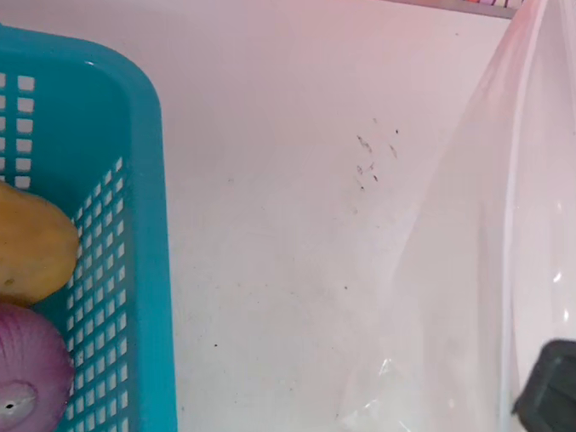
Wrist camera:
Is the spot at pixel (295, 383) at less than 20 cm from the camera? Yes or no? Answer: No.
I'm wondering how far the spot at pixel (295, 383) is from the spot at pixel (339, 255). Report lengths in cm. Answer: 9 cm.
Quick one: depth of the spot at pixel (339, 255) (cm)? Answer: 45 cm.
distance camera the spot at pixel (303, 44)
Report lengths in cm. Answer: 52 cm.
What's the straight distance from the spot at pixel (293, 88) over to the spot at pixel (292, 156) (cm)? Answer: 6 cm.
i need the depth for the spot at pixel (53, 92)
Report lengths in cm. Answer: 34 cm.
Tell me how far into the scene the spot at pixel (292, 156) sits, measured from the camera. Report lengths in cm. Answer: 47 cm.
